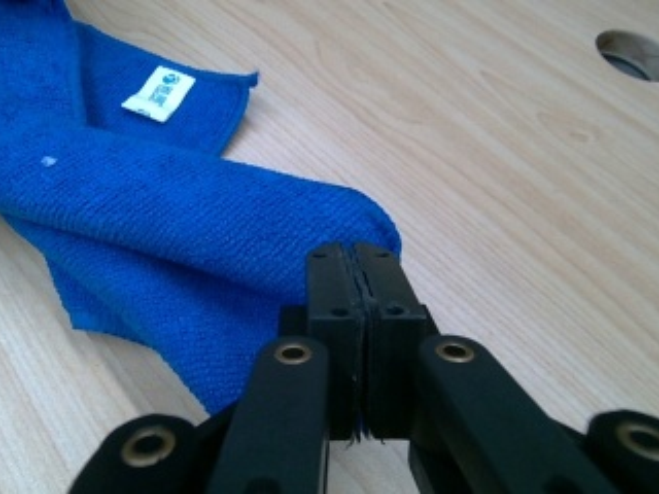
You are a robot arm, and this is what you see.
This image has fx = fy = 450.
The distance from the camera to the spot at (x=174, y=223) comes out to 0.134 meters.
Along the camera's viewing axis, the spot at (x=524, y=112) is 0.239 meters out.
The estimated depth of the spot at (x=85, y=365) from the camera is 0.140 meters.
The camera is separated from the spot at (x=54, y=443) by 0.128 meters.
